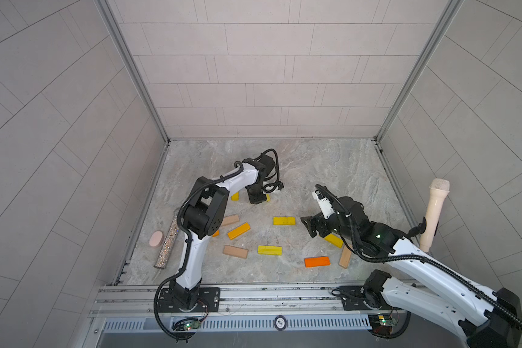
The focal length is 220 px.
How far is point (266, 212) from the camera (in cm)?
94.8
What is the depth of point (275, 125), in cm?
120.2
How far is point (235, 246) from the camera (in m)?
0.850
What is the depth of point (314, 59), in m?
0.929
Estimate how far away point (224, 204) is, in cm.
56.8
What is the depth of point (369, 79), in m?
0.999
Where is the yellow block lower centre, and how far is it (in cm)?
(268, 250), 84.5 cm
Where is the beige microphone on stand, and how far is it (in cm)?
(439, 188), 66.1 cm
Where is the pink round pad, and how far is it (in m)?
(156, 239), 0.859 m
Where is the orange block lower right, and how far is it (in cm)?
(312, 261), 82.7 cm
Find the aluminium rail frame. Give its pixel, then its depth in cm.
(236, 300), 75.1 cm
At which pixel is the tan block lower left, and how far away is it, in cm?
(229, 250), 85.2 cm
